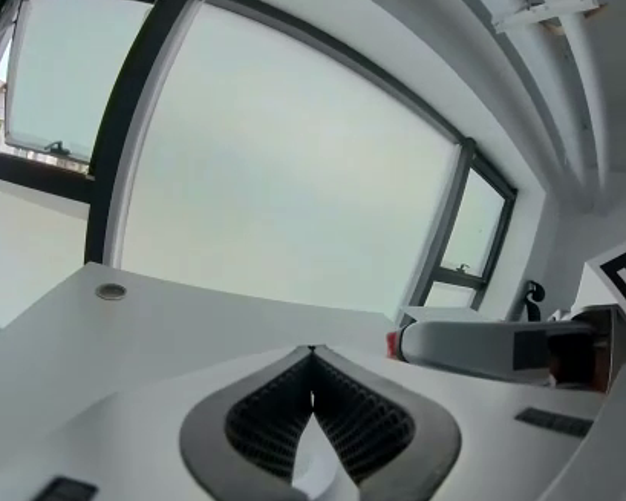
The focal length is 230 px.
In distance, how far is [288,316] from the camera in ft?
1.853

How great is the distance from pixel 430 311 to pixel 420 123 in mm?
995

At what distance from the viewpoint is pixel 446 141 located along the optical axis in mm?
1210

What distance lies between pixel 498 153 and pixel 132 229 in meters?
2.012

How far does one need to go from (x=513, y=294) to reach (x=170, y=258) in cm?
231.2

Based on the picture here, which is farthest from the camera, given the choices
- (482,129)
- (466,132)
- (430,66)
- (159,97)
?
(466,132)

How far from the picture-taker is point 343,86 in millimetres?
879

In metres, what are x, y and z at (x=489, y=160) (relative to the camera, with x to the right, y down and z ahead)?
(1.258, -0.623, 1.339)

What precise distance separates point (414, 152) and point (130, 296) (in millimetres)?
1332

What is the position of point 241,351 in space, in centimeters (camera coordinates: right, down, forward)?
(-12.6, 18.0, 38.4)

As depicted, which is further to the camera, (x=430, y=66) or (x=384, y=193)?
(x=384, y=193)

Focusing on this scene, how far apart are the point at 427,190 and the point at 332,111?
2.405ft

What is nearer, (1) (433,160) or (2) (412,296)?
(1) (433,160)

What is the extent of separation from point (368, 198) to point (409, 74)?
0.620 metres

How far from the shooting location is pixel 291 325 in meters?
0.530

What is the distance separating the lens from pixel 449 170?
49.93 inches

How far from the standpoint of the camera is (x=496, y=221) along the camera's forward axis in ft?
5.458

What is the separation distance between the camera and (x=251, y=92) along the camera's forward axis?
0.751 metres

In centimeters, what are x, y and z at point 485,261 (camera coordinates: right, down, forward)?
(148.9, 11.4, 173.2)

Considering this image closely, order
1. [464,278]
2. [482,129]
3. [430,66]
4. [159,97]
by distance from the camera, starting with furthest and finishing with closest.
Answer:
[464,278] > [482,129] > [430,66] > [159,97]

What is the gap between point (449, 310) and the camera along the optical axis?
1.149 meters

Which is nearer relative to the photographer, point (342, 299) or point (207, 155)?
point (207, 155)

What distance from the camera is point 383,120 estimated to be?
1.003m
